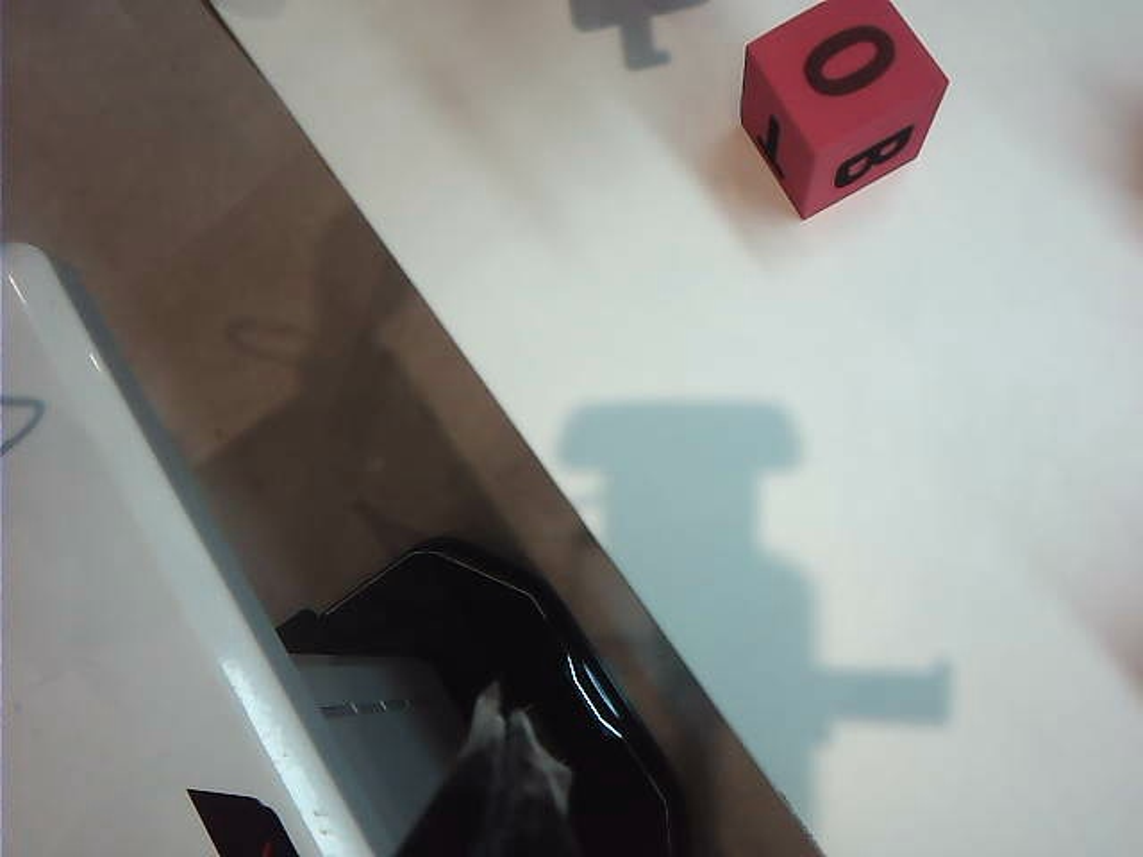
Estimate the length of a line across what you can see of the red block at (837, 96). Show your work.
True size ≈ 6.7 cm
Edge pixels: (756, 143), (923, 48)
Size in pixels = √((923 - 756)² + (143 - 48)²) = 192 px
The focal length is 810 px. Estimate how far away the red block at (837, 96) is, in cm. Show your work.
Depth = focal length × true size / size in pixels = 810 × 6.7 / 192 = 28.3 cm
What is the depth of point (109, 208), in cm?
127.4
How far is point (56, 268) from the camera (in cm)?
38.1
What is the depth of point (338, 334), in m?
1.166
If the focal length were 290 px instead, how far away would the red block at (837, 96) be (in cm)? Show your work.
Depth = focal length × true size / size in pixels = 290 × 6.7 / 192 = 10.1 cm
